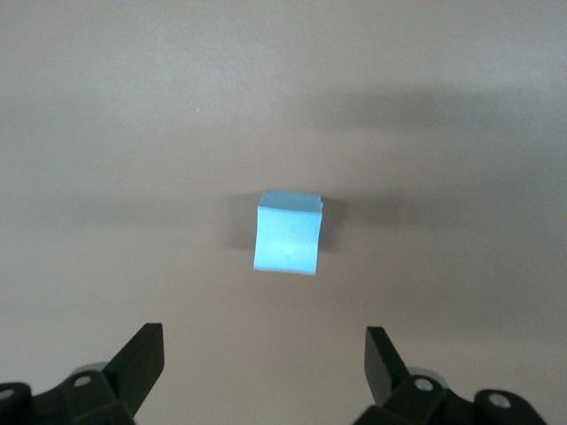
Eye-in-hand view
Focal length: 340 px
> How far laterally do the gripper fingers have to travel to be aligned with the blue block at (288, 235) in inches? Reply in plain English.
Compared with the fingertips, the blue block at (288, 235) sits off to the side by 0.5 inches to the right.
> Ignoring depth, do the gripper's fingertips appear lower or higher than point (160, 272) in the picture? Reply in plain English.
In the picture, the gripper's fingertips appear lower than point (160, 272).
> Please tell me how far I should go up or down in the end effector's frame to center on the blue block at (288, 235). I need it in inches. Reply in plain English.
The up/down move of the end effector in its own frame that lines it up with the blue block at (288, 235) is 1.2 inches up.
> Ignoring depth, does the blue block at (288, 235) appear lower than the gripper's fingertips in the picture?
No.
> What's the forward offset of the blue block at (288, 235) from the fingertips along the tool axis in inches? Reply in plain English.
Moving straight along its axis, the tool tip reaches the level of the blue block at (288, 235) after 6.1 inches.
